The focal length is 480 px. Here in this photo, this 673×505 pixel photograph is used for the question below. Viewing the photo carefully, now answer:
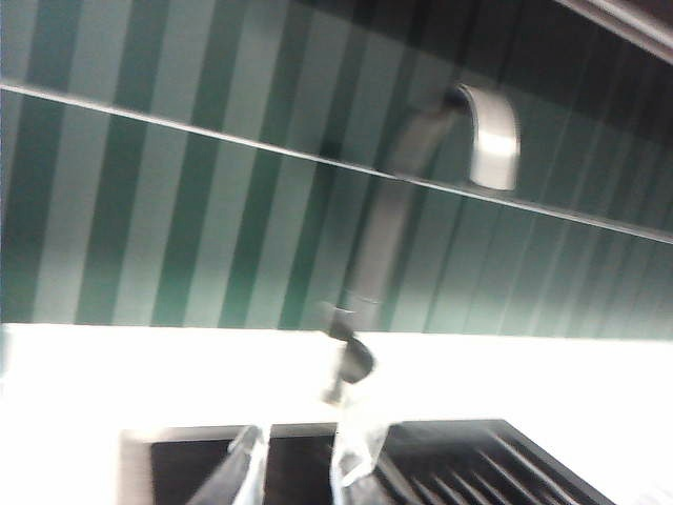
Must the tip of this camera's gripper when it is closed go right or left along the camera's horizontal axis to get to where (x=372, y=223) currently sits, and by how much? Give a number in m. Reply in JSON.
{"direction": "right", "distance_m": 0.042}

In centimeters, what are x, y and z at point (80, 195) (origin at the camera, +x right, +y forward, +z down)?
(-27.4, 49.7, -6.1)

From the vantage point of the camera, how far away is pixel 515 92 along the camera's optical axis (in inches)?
27.46

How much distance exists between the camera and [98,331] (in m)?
0.533

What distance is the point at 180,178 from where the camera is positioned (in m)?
0.533

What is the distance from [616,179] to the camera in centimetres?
83.9

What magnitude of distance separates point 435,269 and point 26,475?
544 millimetres

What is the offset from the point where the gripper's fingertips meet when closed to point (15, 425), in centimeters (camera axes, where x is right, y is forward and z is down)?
(-28.3, 32.8, 11.4)

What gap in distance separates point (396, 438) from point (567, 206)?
50.0cm

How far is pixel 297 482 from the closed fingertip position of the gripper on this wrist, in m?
0.469

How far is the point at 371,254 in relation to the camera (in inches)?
22.56

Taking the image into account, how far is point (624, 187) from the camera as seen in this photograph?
0.854 meters

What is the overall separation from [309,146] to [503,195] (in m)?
0.330

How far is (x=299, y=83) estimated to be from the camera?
22.14 inches

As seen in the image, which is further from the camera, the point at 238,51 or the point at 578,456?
the point at 578,456

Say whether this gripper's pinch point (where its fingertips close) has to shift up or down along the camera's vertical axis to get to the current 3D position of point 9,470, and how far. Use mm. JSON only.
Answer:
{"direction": "down", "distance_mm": 131}

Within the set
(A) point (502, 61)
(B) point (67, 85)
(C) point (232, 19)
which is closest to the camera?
(B) point (67, 85)

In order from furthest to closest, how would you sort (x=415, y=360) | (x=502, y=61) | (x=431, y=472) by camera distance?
(x=415, y=360) > (x=502, y=61) > (x=431, y=472)

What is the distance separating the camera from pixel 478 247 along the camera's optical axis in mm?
750

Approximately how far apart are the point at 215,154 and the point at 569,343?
73.4cm

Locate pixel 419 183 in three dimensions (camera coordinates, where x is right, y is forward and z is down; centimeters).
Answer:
(10.3, 67.1, -9.9)

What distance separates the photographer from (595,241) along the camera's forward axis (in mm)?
861

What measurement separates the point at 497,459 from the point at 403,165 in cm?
39.0

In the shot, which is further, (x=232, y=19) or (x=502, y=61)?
(x=502, y=61)

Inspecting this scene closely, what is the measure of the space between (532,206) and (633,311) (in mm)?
392

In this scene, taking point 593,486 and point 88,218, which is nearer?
point 88,218

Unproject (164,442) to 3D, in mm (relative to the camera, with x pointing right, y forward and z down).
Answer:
(-169, 450, 177)
